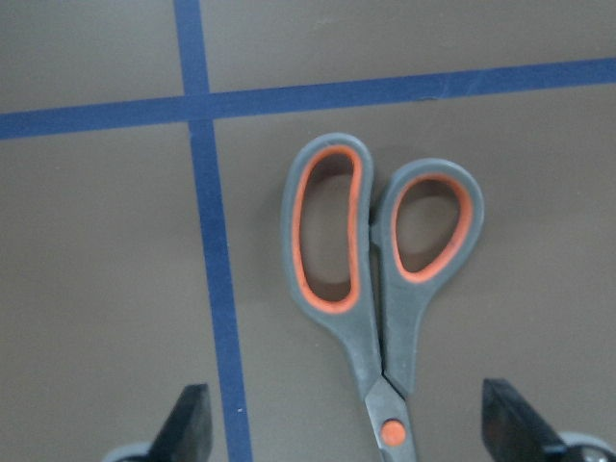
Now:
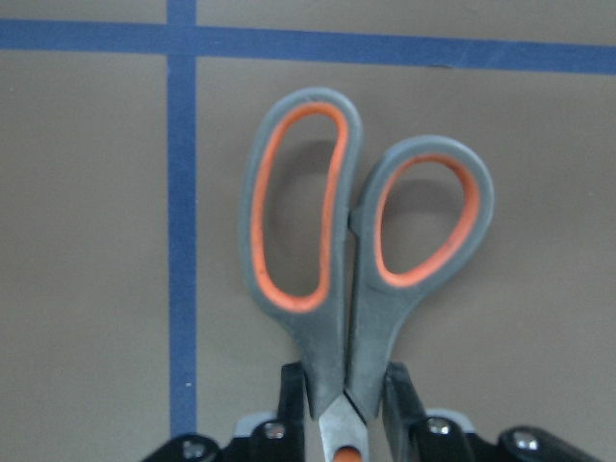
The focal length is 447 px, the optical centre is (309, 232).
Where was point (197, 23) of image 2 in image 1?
[211, 91]
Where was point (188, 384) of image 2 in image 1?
[239, 410]
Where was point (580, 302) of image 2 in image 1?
[583, 290]
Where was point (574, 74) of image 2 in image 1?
[545, 90]
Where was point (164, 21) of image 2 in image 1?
[182, 93]
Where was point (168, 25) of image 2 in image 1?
[186, 96]
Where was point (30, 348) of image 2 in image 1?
[95, 395]
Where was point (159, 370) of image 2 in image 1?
[212, 399]
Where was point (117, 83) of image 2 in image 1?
[148, 151]
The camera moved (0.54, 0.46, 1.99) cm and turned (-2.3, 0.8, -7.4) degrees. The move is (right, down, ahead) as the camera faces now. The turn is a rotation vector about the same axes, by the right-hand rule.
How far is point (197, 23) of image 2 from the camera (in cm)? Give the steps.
In image 1: (211, 91)
Lens distortion: small
With the camera's turn undone = (211, 91) rotated by (2.3, -0.8, 7.4) degrees = (224, 58)
Disparity in y = 58 - 23 = 35 px
Pixels from centre = 58 - 232 = -174 px
Depth = (focal length × move down - pixels from centre × move ahead) / disparity = (447 × 0.46 - (-174) × 1.99) / 35 = (205.62 - (-346.26)) / 35 = 551.88 / 35 = 15.8 cm
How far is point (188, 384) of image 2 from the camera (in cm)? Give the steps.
In image 1: (239, 410)
Lens distortion: small
With the camera's turn undone = (239, 410) rotated by (2.3, -0.8, 7.4) degrees = (213, 379)
Disparity in x = 213 - 188 = 25 px
Pixels from centre = 213 - 309 = -96 px
Depth = (focal length × move right - pixels from centre × move ahead) / disparity = (447 × 0.54 - (-96) × 1.99) / 25 = (241.38 - (-191.04)) / 25 = 432.42 / 25 = 17.3 cm
